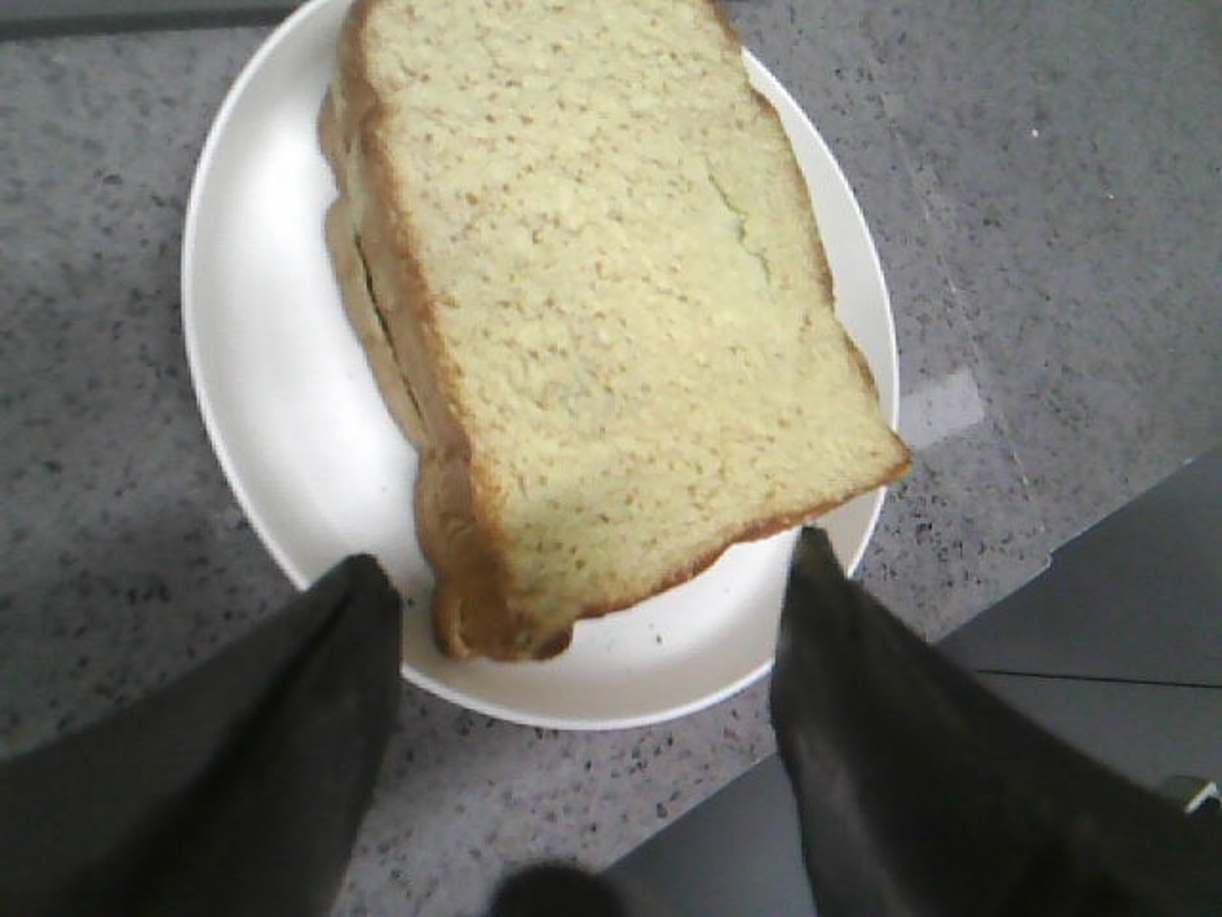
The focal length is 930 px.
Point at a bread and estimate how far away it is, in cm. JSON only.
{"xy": [625, 383], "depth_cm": 19.3}
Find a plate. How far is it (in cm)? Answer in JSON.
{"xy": [312, 449], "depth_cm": 19.4}
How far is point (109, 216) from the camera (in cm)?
19.0
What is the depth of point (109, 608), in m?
0.177
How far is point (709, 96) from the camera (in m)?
0.223
